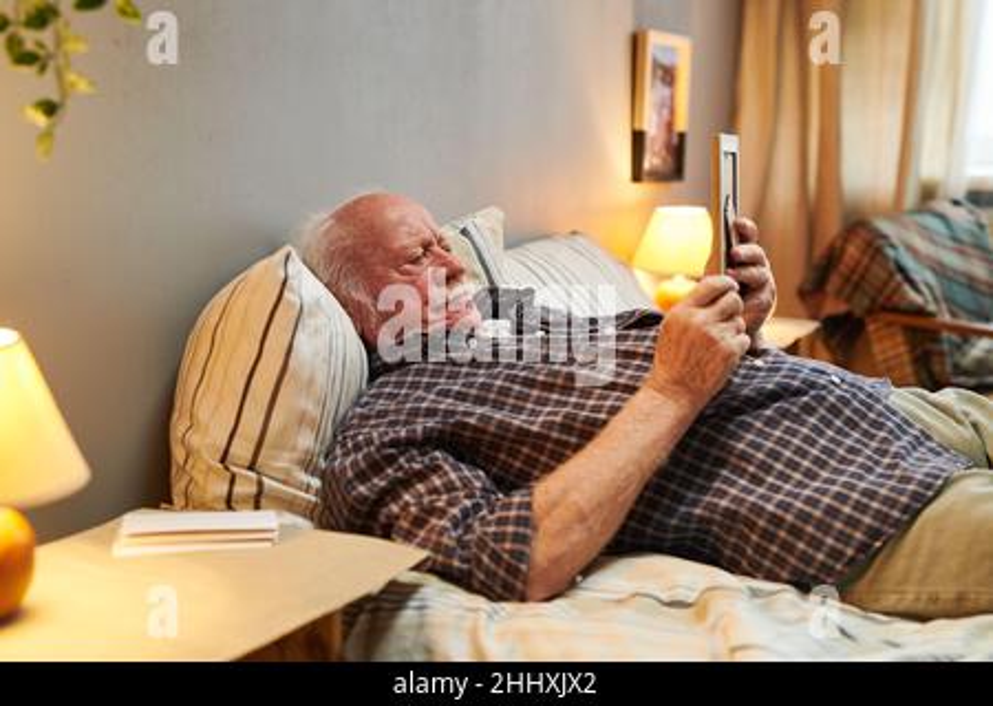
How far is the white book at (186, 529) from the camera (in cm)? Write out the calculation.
Endpoints: (117, 531), (281, 531)
Real size ≈ 17.5 cm
Size in the image = 281 - 117 = 164 px
Focal length ≈ 950 px
Depth = focal length * real size / size in the image = 950 * 17.5 / 164 = 101.4 cm
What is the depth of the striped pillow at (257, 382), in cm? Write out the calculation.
Endpoints: (288, 246), (185, 507)
Real size ≈ 38.1 cm
Size in the image = sqrt((288 - 185)^2 + (507 - 246)^2) = 281 px
Depth = focal length * real size / size in the image = 950 * 38.1 / 281 = 128.8 cm
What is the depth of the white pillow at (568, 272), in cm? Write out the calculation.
Endpoints: (500, 264), (653, 304)
Real size ≈ 37.0 cm
Size in the image = sqrt((653 - 500)^2 + (304 - 264)^2) = 158 px
Depth = focal length * real size / size in the image = 950 * 37.0 / 158 = 222.5 cm
